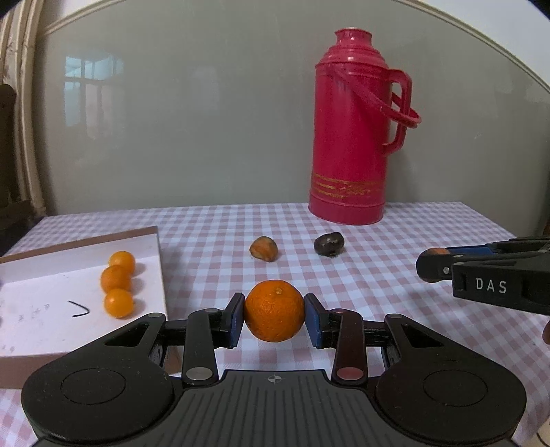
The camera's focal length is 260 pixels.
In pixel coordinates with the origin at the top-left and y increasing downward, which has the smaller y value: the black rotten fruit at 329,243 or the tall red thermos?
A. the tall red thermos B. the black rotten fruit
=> A. the tall red thermos
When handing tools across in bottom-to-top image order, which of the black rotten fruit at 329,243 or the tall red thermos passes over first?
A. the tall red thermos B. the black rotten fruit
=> B. the black rotten fruit
